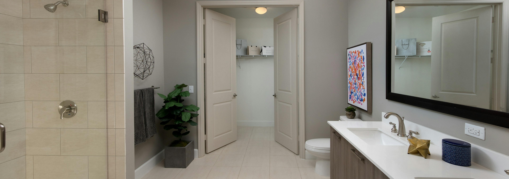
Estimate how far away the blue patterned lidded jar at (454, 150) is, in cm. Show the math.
Edge pixels: (442, 152), (470, 152)
Actual span ≈ 14.3 cm
Span in the image = 470 − 442 = 28 px
Focal length ≈ 220 px
Distance = focal length × actual span ÷ span in the image = 220 × 14.3 ÷ 28 = 112.4 cm
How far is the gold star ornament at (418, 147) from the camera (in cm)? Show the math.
Edge pixels: (407, 153), (430, 153)
Actual span ≈ 12.6 cm
Span in the image = 430 − 407 = 23 px
Distance = focal length × actual span ÷ span in the image = 220 × 12.6 ÷ 23 = 120.5 cm
